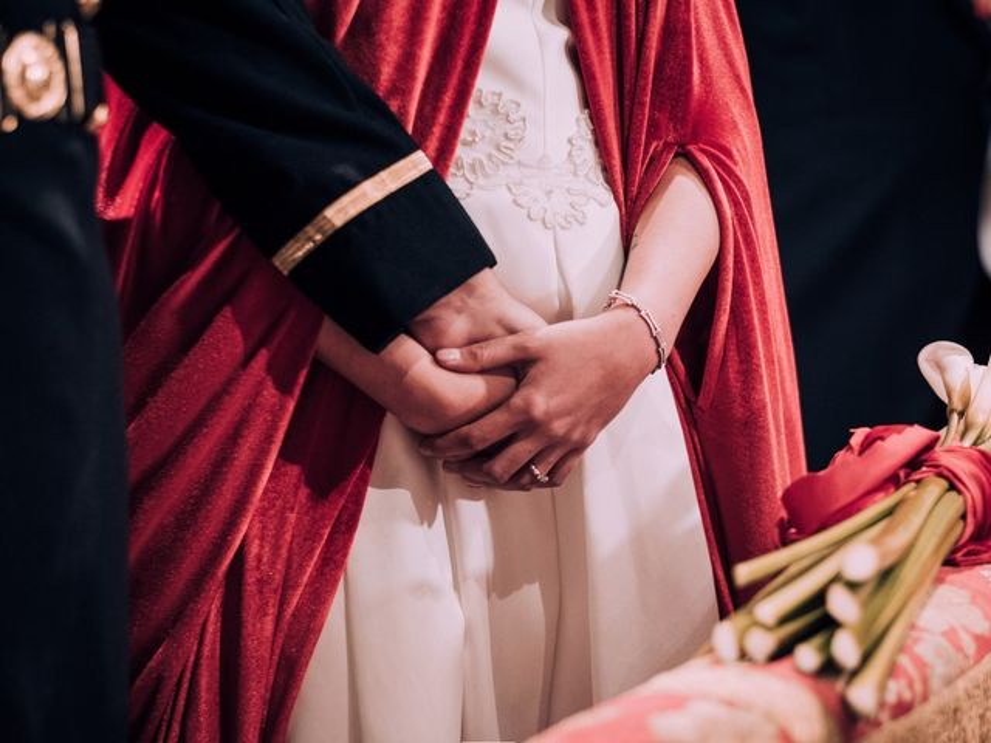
Along the viewing direction, how far away is the gold braid cuff trim in cm? Answer: Maybe 116 cm.
How far do you reckon the gold braid cuff trim at (350,208) is from the white calla lily flower at (948,372) in cm? Answer: Around 50 cm.
Depth of the pink beaded bracelet from the viewer in cm? Answer: That's 126 cm.
depth from camera for the white calla lily flower at (948,372)
Give it in cm. Answer: Depth: 137 cm.
Estimate depth: the surface at (685,463). Give it in cm. Answer: The depth is 133 cm.
How much distance separates the camera from the green flower stem at (895,638) in cm? Answer: It's 102 cm away.
Please report the distance between the lens and the surface at (785,576). Give it in cm. Answer: Around 107 cm.
